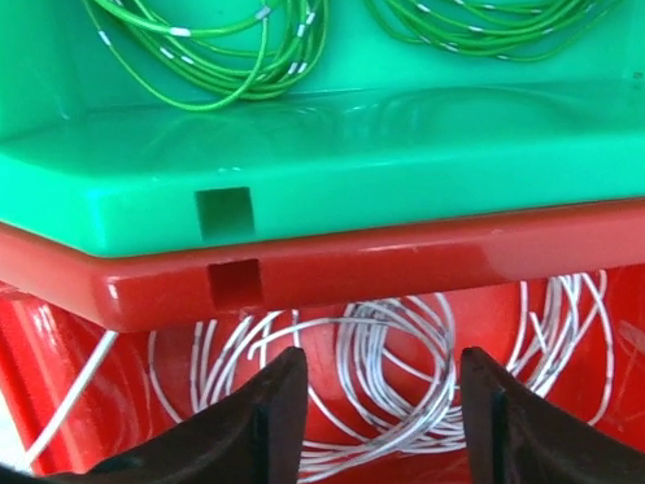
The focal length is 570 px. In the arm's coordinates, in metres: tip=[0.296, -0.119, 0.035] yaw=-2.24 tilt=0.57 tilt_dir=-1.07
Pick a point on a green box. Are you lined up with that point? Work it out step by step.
Green box: pixel (479, 161)
Spot straight below the gripper: (368, 328)
Gap right in the image ≈ 0.000 m
Gap up in the image ≈ 0.058 m
Image right, in the arm's axes = (cos(yaw), sin(yaw)) = (cos(-2.24), sin(-2.24)) = (-0.620, -0.784)
Image up, in the arm's axes = (-sin(yaw), cos(yaw)) = (0.784, -0.620)
Move = gap right × image right + gap up × image up = 0.000 × (-0.620, -0.784) + 0.058 × (0.784, -0.620) = (0.045, -0.036) m
Goal = tip + move = (0.296, -0.119) + (0.045, -0.036) = (0.341, -0.155) m
Distance to move = √(0.045² + (-0.036)²) = 0.058 m
Lined up (within 0.02 m)? 0.058 ≥ 0.02, so no
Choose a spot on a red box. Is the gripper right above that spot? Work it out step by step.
Red box: pixel (556, 245)
Spot straight below the gripper: (368, 328)
Gap right in the image ≈ 0.014 m
Gap up in the image ≈ 0.045 m
Image right, in the arm's axes = (cos(yaw), sin(yaw)) = (cos(-2.24), sin(-2.24)) = (-0.620, -0.784)
Image up, in the arm's axes = (-sin(yaw), cos(yaw)) = (0.784, -0.620)
Move = gap right × image right + gap up × image up = 0.014 × (-0.620, -0.784) + 0.045 × (0.784, -0.620) = (0.027, -0.039) m
Goal = tip + move = (0.296, -0.119) + (0.027, -0.039) = (0.323, -0.158) m
Distance to move = √(0.027² + (-0.039)²) = 0.047 m
Lined up (within 0.02 m)? 0.047 ≥ 0.02, so no
